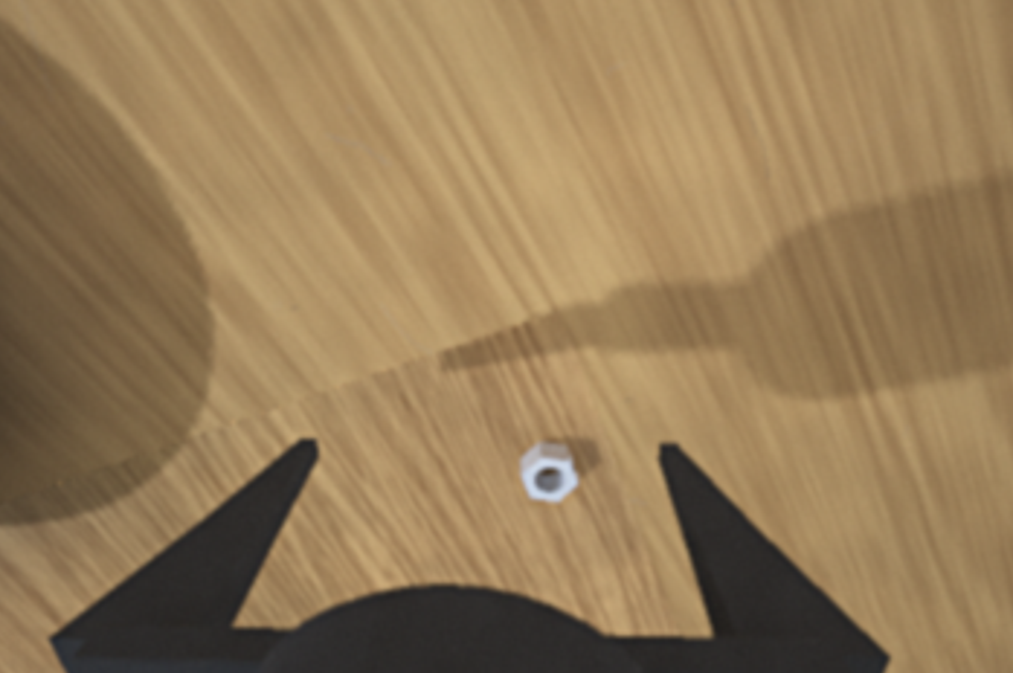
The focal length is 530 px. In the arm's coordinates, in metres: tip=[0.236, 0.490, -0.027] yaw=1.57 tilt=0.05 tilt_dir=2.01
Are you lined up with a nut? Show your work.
Nut: pixel (552, 480)
Going straight down, the gripper lands at: (489, 383)
Error right in the image ≈ 0.020 m
Error up in the image ≈ -0.036 m
Image right, in the arm's axes = (cos(yaw), sin(yaw)) = (cos(1.57), sin(1.57)) = (0.001, 1.000)
Image up, in the arm's axes = (-sin(yaw), cos(yaw)) = (-1.000, 0.001)
Move = error right × image right + error up × image up = 0.020 × (0.001, 1.000) + (-0.036) × (-1.000, 0.001) = (0.036, 0.020) m
New position = tip + move = (0.236, 0.490) + (0.036, 0.020) = (0.272, 0.510) m
Distance to move = √(0.036² + 0.020²) = 0.041 m
Lined up (within 0.02 m)? 0.041 ≥ 0.02, so no
